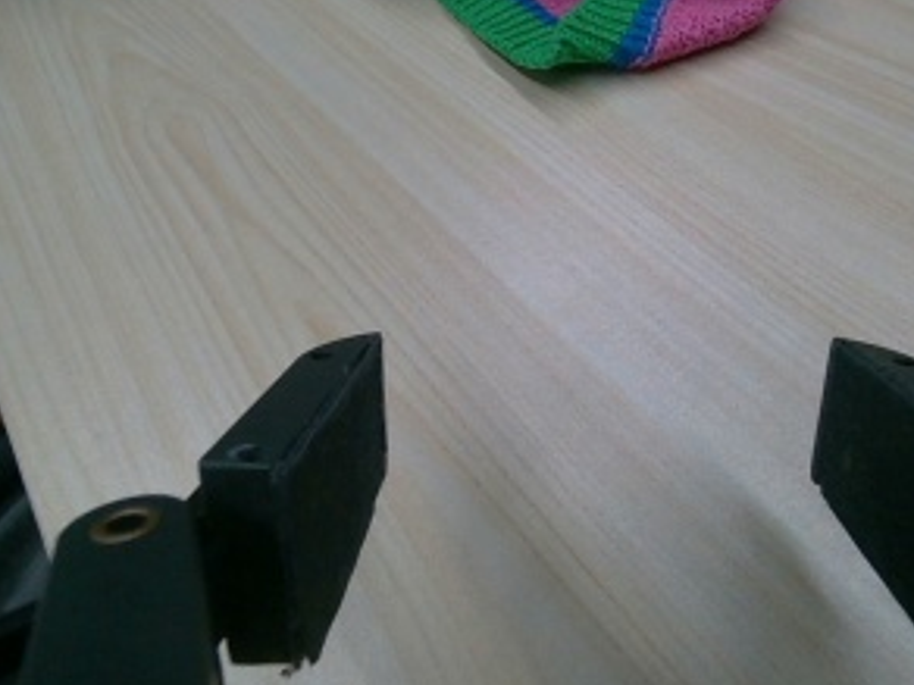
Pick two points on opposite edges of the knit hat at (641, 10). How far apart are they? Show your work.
True size ≈ 9.6 cm
Edges: (452, 10), (768, 10)
Apparent size = 768 − 452 = 316 px
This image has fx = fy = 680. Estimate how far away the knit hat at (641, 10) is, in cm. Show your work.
Distance from the camera = focal length × true size ÷ apparent size = 680 × 9.6 ÷ 316 = 20.7 cm
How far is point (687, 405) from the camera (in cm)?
13.1
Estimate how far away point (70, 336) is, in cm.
16.4
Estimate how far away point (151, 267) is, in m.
0.173
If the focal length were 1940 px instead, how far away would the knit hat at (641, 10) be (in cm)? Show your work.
Distance from the camera = focal length × true size ÷ apparent size = 1940 × 9.6 ÷ 316 = 58.9 cm
